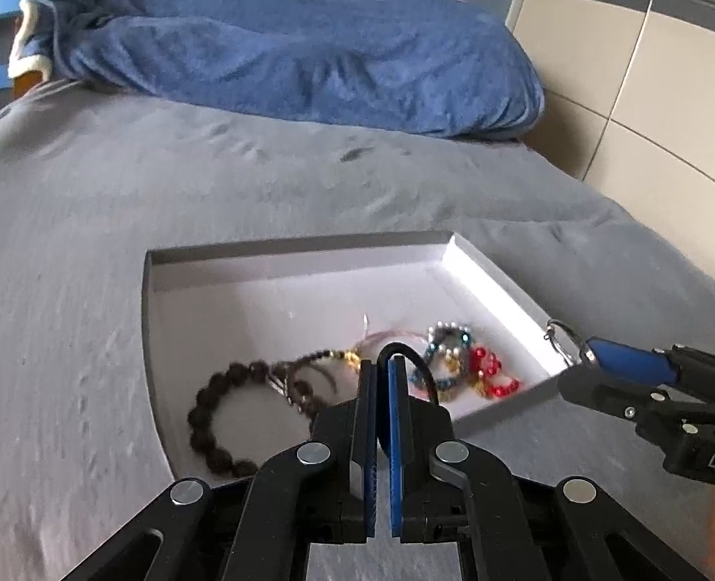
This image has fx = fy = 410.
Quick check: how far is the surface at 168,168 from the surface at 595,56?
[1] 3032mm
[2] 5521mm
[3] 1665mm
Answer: 3
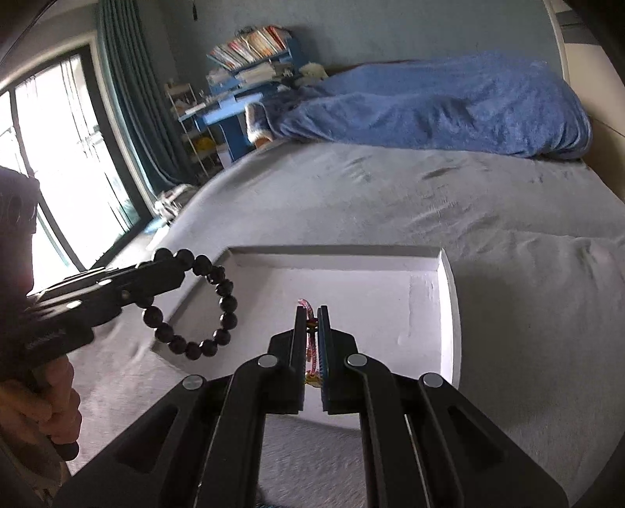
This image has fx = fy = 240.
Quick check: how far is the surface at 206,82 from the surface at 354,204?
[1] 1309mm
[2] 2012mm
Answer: 2
